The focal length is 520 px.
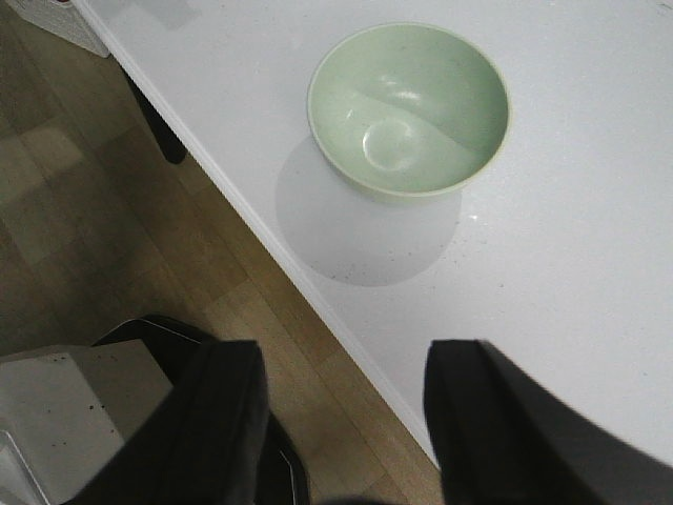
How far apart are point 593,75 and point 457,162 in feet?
0.528

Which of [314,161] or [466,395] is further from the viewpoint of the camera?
[314,161]

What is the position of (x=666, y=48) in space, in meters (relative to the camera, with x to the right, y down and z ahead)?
(0.282, -0.162, 0.441)

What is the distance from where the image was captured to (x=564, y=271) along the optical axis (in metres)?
0.370

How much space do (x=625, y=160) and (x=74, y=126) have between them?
129.2 cm

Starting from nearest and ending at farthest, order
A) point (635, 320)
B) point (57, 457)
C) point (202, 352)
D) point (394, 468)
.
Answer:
1. point (202, 352)
2. point (635, 320)
3. point (57, 457)
4. point (394, 468)

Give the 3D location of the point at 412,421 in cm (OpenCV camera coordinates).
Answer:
(5.1, 11.7, 33.5)

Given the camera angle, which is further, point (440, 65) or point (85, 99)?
point (85, 99)

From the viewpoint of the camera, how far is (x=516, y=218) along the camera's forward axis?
1.258 feet

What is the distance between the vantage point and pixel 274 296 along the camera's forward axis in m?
1.168

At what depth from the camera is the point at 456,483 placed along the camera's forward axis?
86 mm

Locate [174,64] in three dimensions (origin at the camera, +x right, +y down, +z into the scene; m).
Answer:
(-0.130, -0.143, 0.426)

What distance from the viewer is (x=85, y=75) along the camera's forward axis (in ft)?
4.512

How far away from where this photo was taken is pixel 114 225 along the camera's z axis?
1229 mm

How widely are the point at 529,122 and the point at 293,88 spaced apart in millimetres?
189

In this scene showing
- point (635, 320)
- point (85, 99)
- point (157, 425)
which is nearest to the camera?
point (157, 425)

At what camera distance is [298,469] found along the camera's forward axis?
3.341ft

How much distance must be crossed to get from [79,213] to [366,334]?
1.094m

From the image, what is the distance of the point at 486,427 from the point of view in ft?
0.276

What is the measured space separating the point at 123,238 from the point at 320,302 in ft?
3.230

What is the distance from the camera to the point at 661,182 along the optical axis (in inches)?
15.60

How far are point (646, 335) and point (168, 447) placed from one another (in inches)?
14.42

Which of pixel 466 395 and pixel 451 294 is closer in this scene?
pixel 466 395
